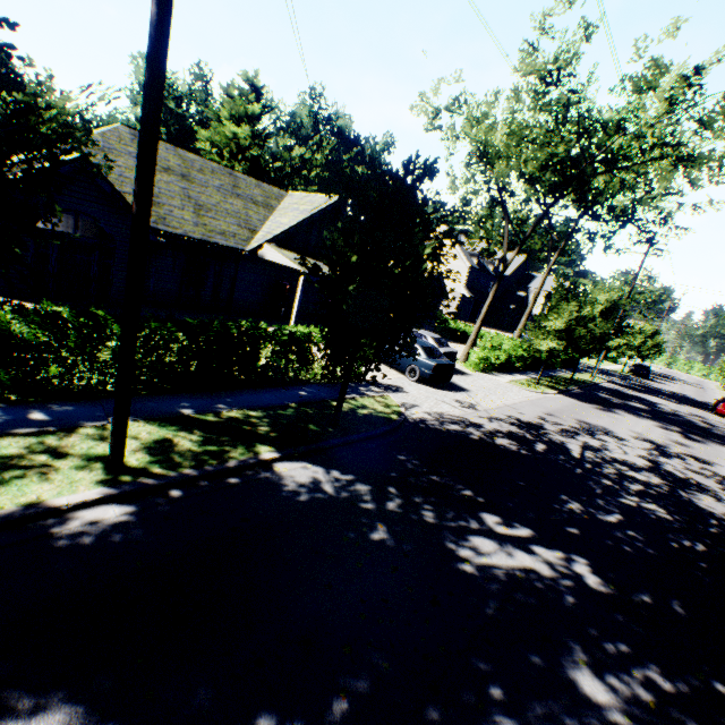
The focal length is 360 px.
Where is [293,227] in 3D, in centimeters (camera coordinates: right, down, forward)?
(-383, -757, 2027)

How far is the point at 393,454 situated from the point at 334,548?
3634 mm

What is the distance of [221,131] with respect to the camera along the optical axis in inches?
1861

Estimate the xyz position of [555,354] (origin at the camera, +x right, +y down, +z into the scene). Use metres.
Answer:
(10.99, -0.48, 20.62)

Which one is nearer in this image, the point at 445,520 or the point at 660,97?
the point at 445,520

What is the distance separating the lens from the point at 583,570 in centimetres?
641

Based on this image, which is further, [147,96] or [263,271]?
[263,271]

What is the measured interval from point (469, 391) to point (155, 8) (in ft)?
49.8

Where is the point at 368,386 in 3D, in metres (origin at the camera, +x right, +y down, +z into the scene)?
(0.23, 0.88, 13.16)

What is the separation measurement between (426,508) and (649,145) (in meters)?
19.1

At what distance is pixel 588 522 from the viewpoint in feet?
26.3

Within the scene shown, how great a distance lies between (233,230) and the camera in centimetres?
1927

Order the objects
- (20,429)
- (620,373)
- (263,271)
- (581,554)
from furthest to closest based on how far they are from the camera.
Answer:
(620,373) → (263,271) → (581,554) → (20,429)

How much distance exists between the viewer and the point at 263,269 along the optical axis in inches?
803

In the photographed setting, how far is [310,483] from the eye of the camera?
6844 mm

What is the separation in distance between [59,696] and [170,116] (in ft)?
255

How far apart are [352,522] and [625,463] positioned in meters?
11.3

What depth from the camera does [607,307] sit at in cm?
2617

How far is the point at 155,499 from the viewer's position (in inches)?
215

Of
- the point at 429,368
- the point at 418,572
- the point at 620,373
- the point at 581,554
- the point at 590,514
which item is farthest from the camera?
the point at 620,373

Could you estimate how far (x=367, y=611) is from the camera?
4.54m

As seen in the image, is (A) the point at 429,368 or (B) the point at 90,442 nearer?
(B) the point at 90,442

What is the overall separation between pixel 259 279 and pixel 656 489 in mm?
19474
